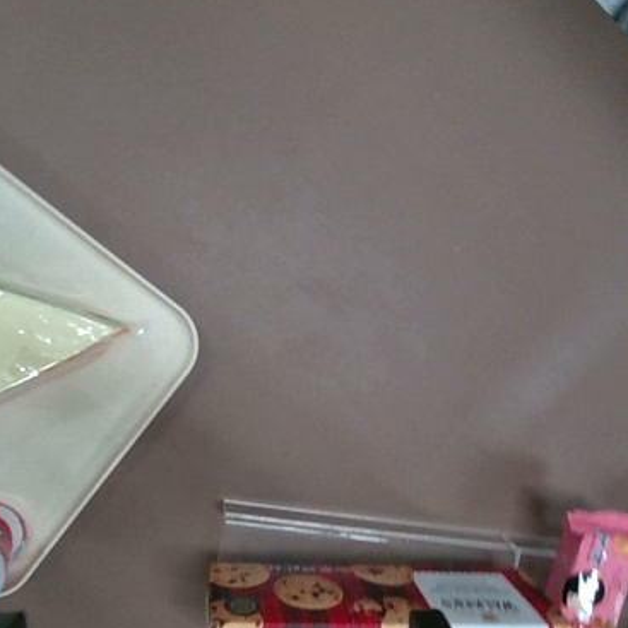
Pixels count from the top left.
Q1. Work out how far the cookie box seen at (379, 622) is from the camera's viewpoint. Reply in plain English.
A1. Roughly 0.417 m.

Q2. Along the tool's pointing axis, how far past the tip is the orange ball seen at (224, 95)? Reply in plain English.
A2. I can't answer that: there isn't an orange ball in the photo.

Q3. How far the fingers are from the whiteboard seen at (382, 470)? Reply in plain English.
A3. I can't find the whiteboard in this picture.

